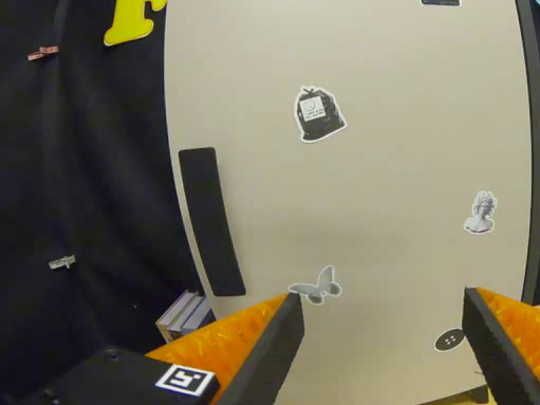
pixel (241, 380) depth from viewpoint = 0.09 m.
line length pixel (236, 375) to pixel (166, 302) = 0.76 m.
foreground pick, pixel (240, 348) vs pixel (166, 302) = Pixel (240, 348).
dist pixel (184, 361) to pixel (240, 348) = 0.02 m.
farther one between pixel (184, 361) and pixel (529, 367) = Pixel (184, 361).
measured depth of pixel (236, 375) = 0.09 m.
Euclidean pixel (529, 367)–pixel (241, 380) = 0.08 m.
